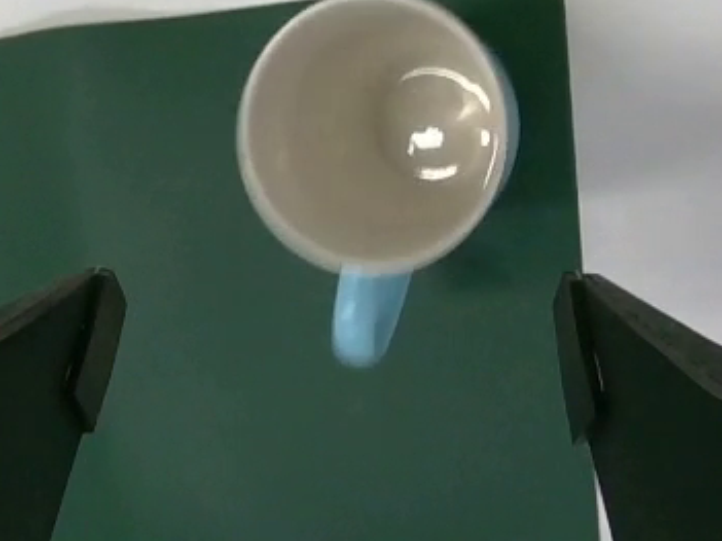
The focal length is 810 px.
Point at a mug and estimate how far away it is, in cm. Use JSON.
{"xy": [377, 110], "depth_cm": 32.7}
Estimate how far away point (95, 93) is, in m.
0.367
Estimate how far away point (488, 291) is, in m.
0.329
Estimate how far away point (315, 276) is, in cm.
35.0
